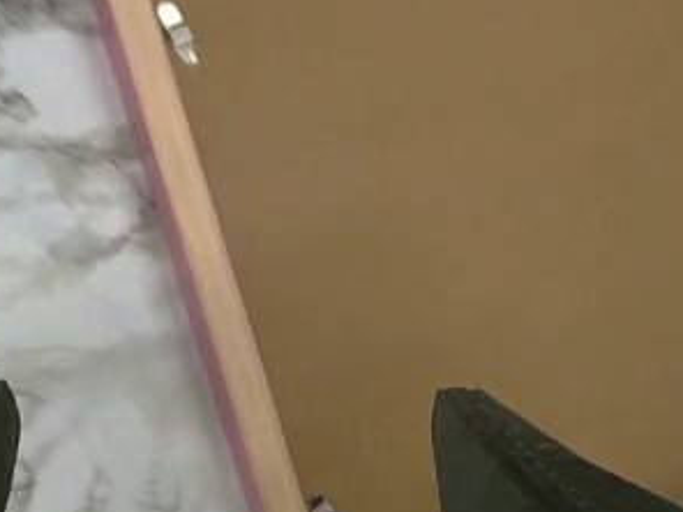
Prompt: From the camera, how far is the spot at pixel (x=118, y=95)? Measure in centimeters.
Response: 33.4 centimeters.

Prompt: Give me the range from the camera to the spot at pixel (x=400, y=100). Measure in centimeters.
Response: 37.8 centimeters.

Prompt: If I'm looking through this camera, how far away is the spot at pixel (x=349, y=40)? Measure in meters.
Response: 0.369 meters.

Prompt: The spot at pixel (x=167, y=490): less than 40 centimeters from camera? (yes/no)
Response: Yes.

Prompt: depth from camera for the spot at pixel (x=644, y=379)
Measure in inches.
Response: 16.8 inches.

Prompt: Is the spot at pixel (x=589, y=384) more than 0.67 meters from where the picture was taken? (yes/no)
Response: No.

